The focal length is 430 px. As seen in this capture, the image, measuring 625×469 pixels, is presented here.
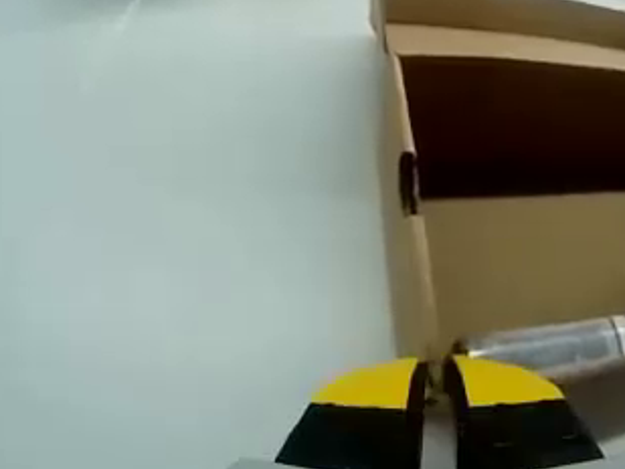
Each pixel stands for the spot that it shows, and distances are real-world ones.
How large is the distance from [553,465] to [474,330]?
152 mm

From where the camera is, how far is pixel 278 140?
0.919 feet

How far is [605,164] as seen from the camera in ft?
0.771

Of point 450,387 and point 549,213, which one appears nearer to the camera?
point 450,387

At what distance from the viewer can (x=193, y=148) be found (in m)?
0.281

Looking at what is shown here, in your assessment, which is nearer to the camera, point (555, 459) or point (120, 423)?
point (555, 459)

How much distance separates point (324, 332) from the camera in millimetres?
216

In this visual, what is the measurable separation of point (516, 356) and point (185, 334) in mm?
165

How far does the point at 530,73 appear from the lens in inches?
7.43

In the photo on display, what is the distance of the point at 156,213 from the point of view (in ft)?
0.848

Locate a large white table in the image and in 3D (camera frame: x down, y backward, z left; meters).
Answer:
(83, 195), at (-0.020, -0.269, 0.164)

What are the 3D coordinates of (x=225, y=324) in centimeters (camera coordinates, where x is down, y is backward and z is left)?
(4.8, -22.2, 4.8)

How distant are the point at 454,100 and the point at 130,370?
228 millimetres

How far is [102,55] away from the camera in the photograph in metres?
0.348

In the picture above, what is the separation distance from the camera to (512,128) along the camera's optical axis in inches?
8.59

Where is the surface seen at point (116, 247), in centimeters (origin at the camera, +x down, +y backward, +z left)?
(1.2, -24.8, 12.4)

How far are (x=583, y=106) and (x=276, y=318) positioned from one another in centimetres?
20.9

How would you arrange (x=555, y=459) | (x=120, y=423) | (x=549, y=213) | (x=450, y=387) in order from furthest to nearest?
1. (x=549, y=213)
2. (x=120, y=423)
3. (x=450, y=387)
4. (x=555, y=459)
